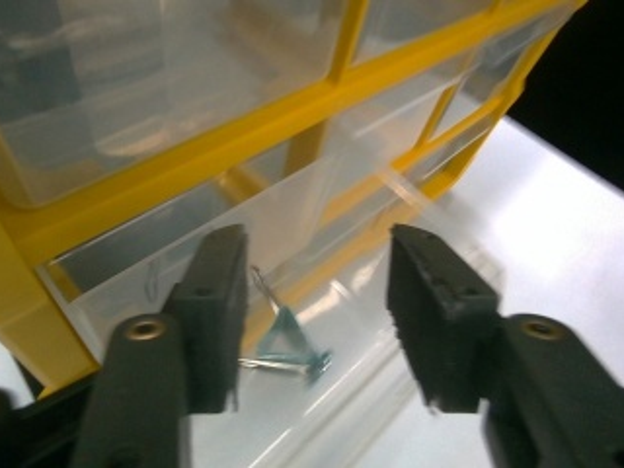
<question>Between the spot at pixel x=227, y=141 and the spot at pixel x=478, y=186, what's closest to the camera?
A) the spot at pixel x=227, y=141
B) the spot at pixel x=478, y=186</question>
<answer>A</answer>
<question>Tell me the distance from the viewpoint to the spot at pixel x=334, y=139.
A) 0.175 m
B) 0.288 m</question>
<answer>A</answer>
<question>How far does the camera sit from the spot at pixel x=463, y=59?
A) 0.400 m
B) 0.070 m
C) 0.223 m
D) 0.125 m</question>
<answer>C</answer>
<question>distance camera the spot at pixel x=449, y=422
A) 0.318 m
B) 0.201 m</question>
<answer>A</answer>
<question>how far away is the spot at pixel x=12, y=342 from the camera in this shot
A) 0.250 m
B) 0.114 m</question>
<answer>B</answer>
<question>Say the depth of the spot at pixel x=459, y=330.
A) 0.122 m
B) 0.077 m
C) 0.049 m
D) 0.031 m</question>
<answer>B</answer>
